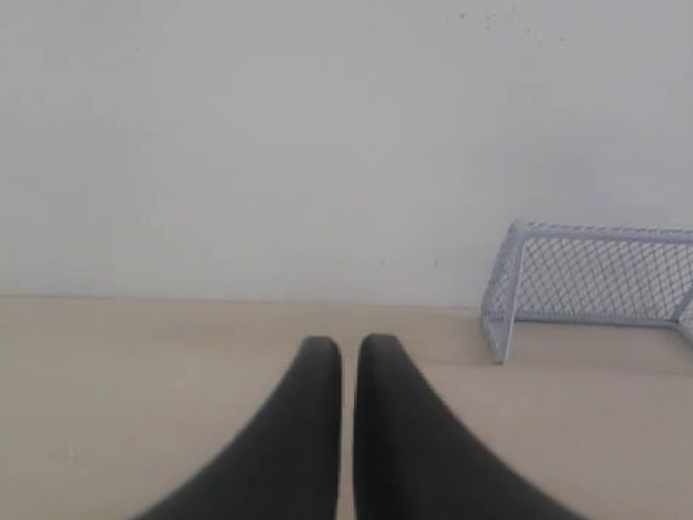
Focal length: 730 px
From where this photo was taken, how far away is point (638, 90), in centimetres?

64.7 centimetres

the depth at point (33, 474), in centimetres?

48.0 centimetres

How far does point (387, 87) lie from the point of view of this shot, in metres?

0.640 metres

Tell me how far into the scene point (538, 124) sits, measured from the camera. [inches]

25.9 inches

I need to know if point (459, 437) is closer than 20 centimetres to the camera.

Yes

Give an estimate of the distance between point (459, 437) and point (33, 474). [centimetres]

46.2 centimetres

